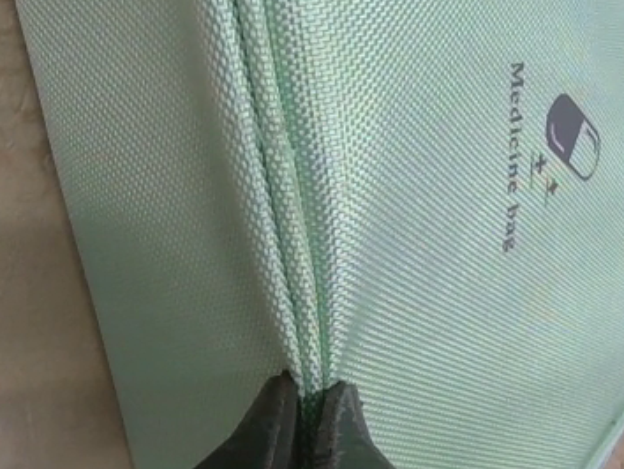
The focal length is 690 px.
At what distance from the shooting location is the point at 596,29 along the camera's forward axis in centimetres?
23.0

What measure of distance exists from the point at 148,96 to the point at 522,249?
0.370ft

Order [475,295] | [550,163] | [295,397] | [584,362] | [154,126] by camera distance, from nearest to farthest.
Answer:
[295,397], [154,126], [475,295], [550,163], [584,362]

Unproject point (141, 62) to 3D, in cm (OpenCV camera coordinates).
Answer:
(-3.6, -3.6, 15.0)

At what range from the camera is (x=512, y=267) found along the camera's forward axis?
0.195 m

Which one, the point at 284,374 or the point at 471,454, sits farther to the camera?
the point at 471,454

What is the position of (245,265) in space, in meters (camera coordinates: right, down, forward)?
(-0.013, 0.006, 0.141)

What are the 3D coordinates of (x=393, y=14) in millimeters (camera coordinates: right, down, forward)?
(18, -47, 152)

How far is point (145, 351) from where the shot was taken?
182mm

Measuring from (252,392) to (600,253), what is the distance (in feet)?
0.489

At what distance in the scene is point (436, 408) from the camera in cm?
17.2

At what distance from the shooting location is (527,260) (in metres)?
0.202

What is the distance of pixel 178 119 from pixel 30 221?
0.066 meters

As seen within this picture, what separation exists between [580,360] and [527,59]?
0.106 meters

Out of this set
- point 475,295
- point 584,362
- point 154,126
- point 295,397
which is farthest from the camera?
point 584,362

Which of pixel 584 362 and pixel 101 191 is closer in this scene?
pixel 101 191

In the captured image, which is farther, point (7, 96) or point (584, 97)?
point (584, 97)

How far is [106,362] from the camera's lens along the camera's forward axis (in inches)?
7.99

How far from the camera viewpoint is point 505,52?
185mm

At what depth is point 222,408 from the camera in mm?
163

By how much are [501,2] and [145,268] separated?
0.115 meters

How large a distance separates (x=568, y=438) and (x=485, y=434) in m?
0.056

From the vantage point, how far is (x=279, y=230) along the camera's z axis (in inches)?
5.28
